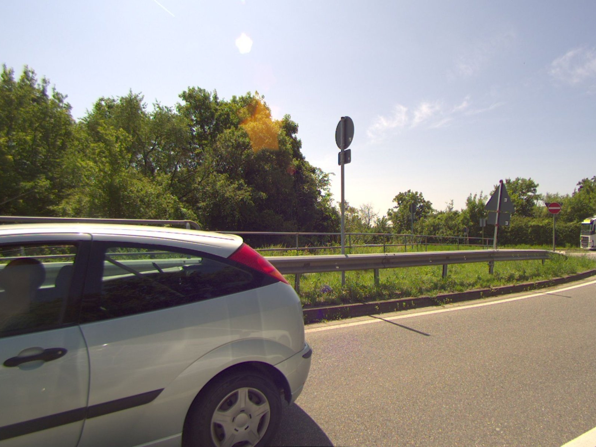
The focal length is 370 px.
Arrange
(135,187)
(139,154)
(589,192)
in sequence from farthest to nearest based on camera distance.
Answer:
(589,192) → (139,154) → (135,187)

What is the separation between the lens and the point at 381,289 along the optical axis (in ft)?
23.1

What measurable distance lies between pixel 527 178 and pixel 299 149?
4059 centimetres

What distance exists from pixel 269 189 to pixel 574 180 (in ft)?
169

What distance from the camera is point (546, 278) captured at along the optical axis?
32.4ft

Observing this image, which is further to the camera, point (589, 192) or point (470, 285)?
point (589, 192)

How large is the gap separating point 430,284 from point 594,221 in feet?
138

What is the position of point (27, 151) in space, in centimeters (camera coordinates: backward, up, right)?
(-2138, 396, -1541)

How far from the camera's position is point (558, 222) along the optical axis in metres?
45.6

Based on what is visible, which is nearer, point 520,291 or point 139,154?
point 520,291

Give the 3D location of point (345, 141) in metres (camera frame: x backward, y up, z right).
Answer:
(-6.80, 1.46, 0.88)

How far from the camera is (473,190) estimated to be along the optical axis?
50.9 m

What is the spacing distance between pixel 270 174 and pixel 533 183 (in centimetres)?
5060

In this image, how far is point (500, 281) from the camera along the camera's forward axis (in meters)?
8.68

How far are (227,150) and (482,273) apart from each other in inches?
645

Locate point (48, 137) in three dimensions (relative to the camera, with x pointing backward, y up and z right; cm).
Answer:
(-2085, 460, -1388)

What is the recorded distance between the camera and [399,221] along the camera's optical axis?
64.1m

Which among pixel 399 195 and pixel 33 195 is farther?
pixel 399 195

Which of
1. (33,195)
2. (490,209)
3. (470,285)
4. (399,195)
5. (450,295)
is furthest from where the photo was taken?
(399,195)

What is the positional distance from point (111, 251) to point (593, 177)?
2580 inches

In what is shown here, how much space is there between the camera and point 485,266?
988 cm

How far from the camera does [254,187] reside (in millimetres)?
21189

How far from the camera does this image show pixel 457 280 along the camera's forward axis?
824 centimetres
